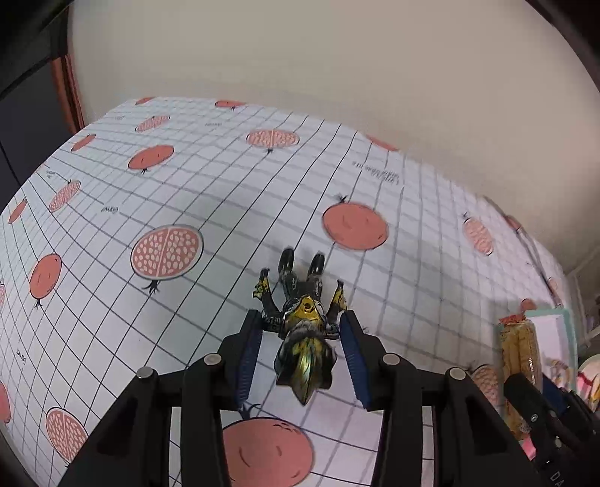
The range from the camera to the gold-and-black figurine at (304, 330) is 10.6 cm.
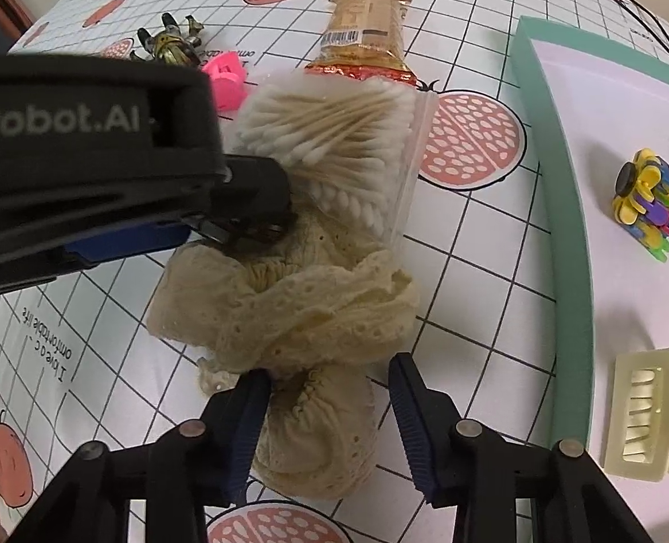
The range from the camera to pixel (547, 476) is 6.2 cm.
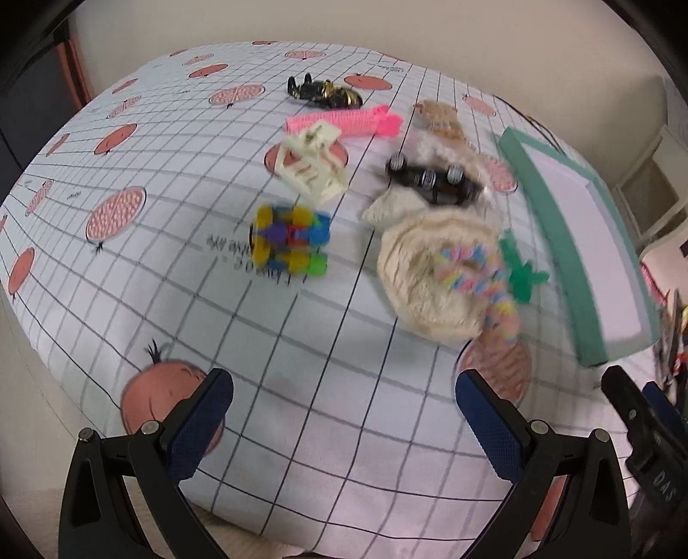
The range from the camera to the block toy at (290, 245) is 12.6 cm.
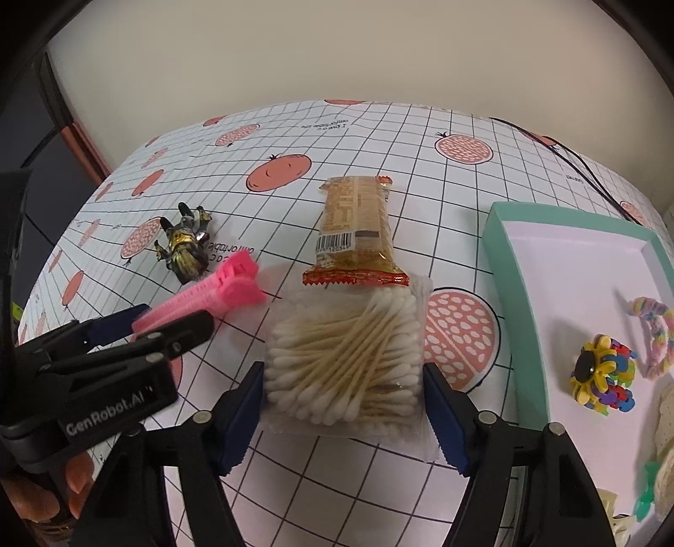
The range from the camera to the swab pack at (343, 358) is 10.6 cm.
